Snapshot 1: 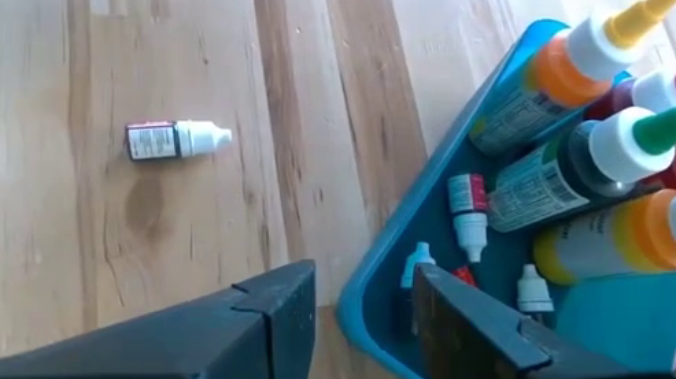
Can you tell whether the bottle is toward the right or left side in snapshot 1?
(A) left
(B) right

(B)

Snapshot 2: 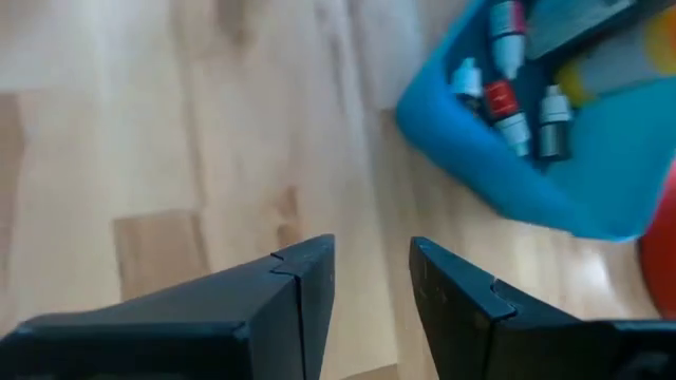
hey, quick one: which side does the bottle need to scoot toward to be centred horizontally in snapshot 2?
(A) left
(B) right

(A)

